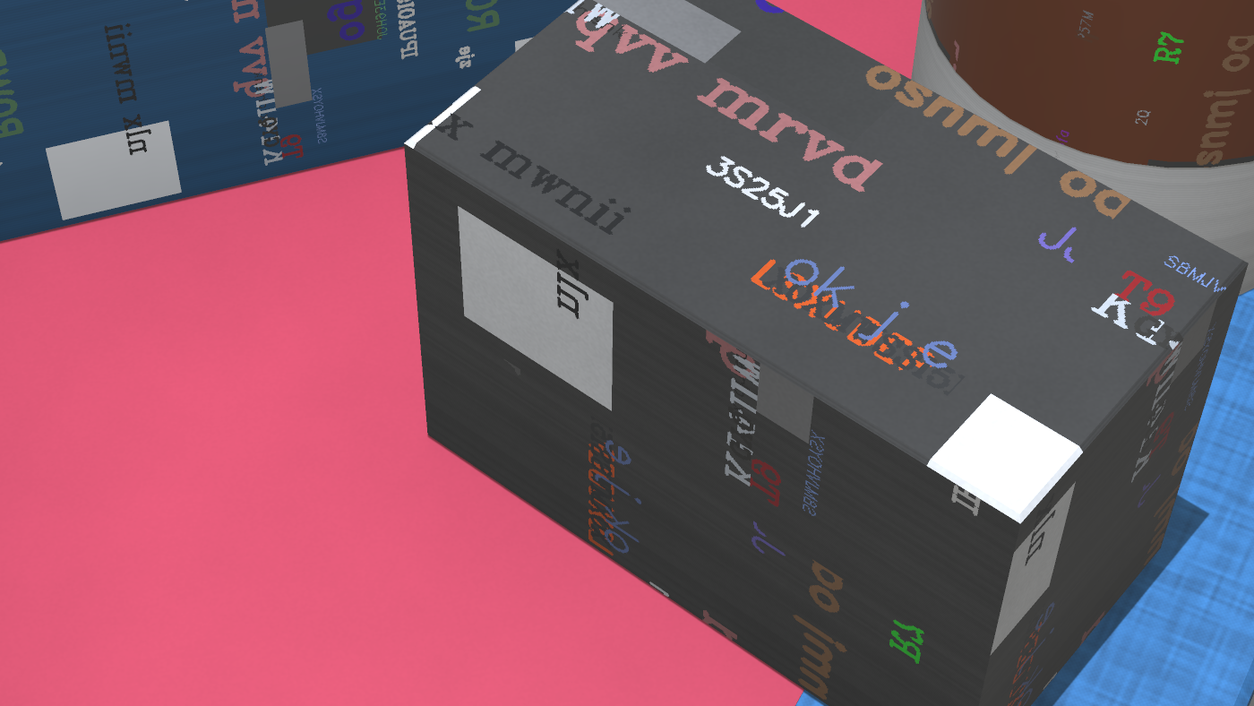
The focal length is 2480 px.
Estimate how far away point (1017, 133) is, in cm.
46.1
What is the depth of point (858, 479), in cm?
37.4
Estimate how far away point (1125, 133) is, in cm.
44.7
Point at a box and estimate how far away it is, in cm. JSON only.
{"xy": [810, 345], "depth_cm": 37.4}
